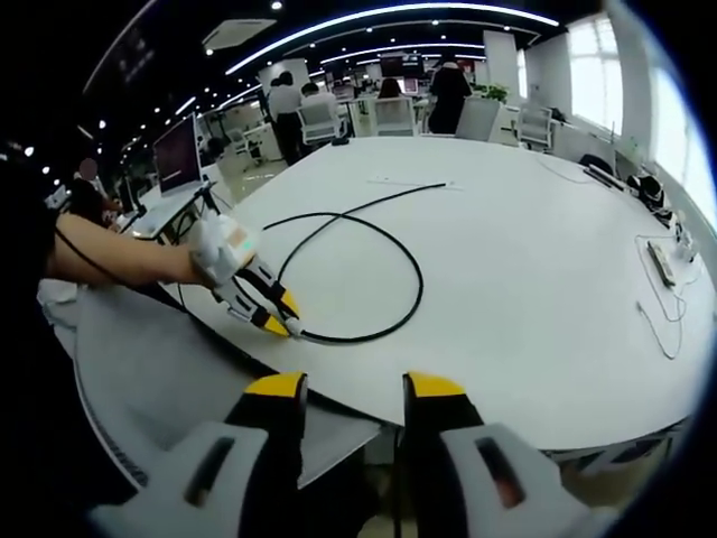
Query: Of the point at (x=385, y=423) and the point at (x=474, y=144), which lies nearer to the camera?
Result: point at (x=385, y=423)
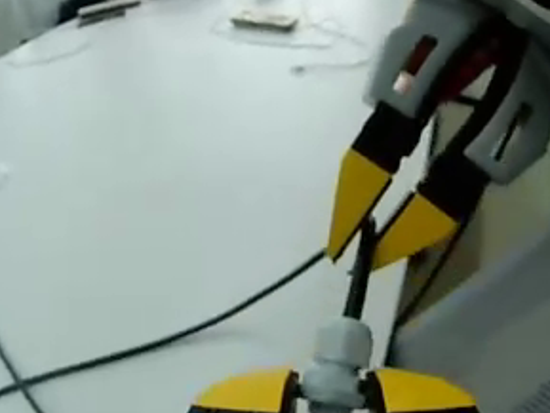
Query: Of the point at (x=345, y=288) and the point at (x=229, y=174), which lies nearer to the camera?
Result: point at (x=345, y=288)
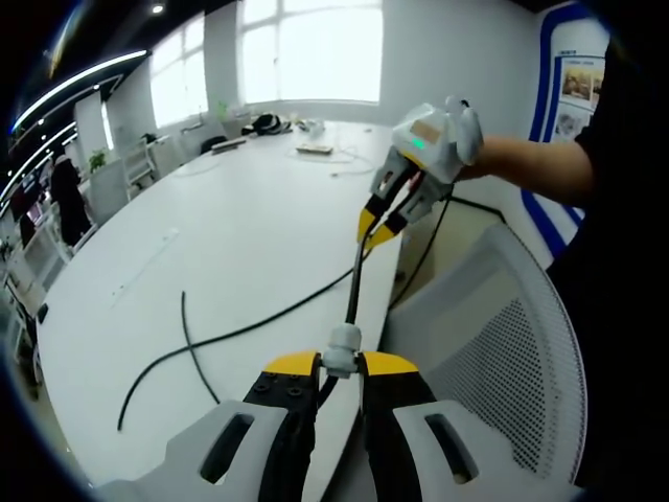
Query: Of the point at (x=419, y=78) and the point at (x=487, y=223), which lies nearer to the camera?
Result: point at (x=419, y=78)
